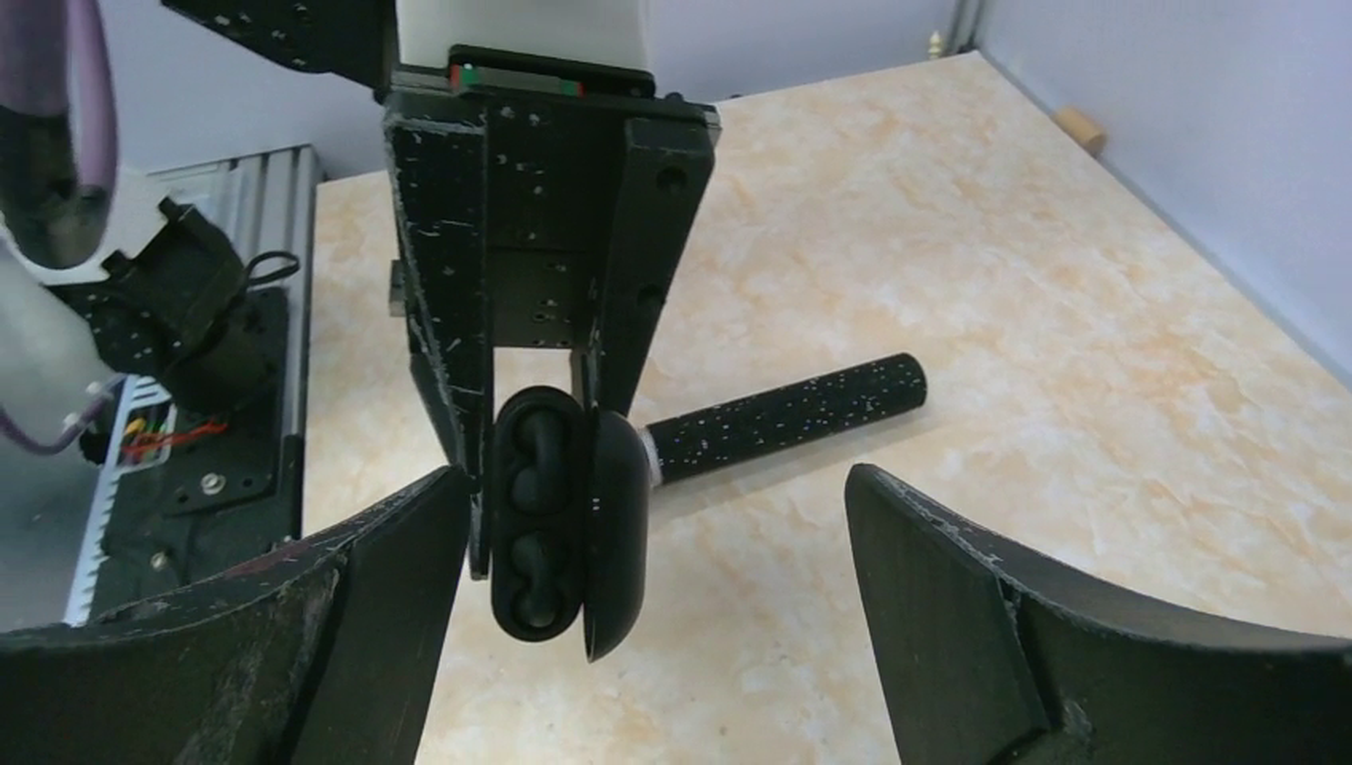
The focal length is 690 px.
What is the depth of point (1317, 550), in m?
0.405
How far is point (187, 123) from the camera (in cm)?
64.2
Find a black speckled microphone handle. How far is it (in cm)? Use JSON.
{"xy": [809, 410], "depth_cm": 44.1}
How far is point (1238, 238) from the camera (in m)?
0.557
